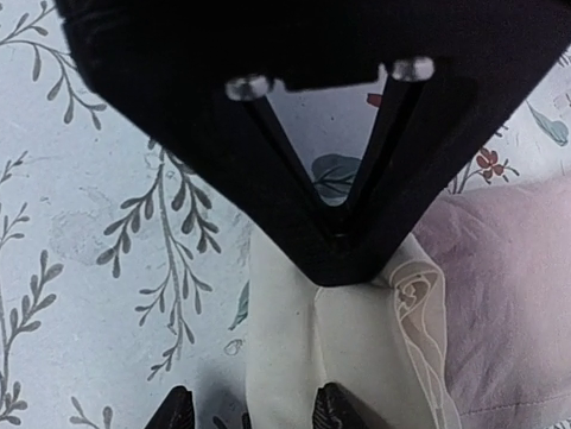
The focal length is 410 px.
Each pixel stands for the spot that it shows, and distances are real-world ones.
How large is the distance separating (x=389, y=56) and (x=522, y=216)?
0.410 ft

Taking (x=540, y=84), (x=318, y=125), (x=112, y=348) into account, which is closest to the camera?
(x=112, y=348)

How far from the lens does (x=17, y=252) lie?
10.0cm

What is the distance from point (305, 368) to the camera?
101 mm

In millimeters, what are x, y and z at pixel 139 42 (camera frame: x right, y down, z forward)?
(-16, -19, 39)

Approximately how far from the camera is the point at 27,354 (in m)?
0.096

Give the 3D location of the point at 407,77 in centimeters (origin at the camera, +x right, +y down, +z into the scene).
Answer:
(1.5, -1.7, 4.7)

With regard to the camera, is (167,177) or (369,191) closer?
(369,191)

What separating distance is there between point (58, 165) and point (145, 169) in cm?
2.8

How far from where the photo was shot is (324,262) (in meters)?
0.089

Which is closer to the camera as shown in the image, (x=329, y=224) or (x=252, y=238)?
(x=329, y=224)

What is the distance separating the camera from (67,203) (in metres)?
0.106

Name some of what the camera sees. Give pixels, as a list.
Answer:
- cream band (343, 377)

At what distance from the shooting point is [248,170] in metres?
0.065

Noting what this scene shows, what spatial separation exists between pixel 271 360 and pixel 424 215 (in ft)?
0.219

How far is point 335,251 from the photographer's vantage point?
8.6 centimetres

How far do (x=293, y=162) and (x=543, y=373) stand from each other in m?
0.131

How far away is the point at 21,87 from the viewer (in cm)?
10.9
